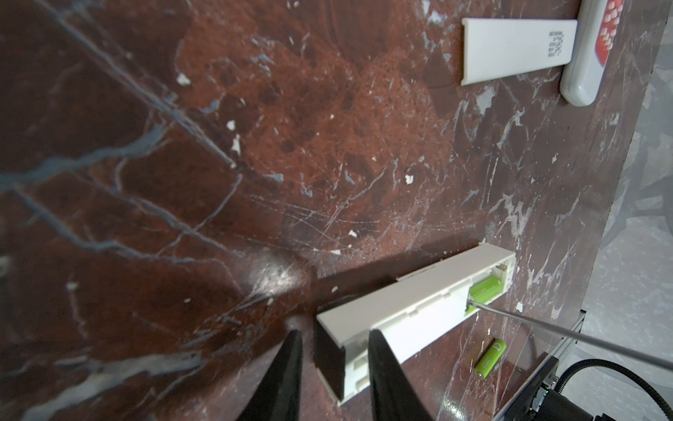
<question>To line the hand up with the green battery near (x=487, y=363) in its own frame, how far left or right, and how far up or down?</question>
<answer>Move 15.0 centimeters to the right and 14.0 centimeters down.</answer>
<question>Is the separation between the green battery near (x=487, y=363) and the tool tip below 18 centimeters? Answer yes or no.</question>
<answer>No</answer>
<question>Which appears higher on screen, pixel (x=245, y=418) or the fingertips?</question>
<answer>The fingertips are higher in the picture.</answer>
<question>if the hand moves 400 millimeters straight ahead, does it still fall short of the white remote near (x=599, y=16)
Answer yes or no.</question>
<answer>No</answer>
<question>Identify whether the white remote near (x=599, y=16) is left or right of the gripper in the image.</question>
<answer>Hmm, right.</answer>
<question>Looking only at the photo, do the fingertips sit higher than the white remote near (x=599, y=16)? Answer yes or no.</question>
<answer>No.</answer>
